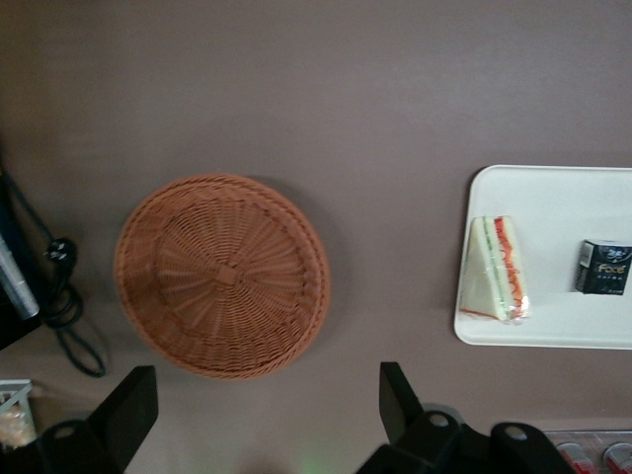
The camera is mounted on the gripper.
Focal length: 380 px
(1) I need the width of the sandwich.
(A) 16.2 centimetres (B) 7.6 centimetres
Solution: B
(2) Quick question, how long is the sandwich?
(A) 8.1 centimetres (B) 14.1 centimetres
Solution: B
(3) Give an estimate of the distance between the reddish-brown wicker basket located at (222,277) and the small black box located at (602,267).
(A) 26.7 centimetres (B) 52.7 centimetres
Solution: B
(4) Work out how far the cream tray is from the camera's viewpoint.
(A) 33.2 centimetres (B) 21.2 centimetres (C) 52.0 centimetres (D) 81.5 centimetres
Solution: C
